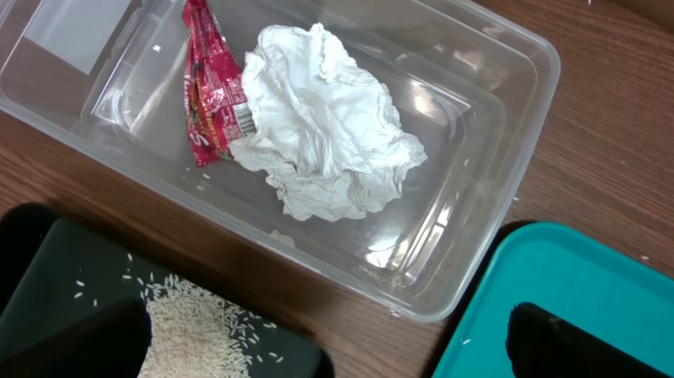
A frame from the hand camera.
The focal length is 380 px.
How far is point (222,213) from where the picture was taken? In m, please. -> 0.310
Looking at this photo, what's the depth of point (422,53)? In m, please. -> 0.323
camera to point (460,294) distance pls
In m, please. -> 0.210
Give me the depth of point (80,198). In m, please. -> 0.315
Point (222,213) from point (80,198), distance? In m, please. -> 0.125
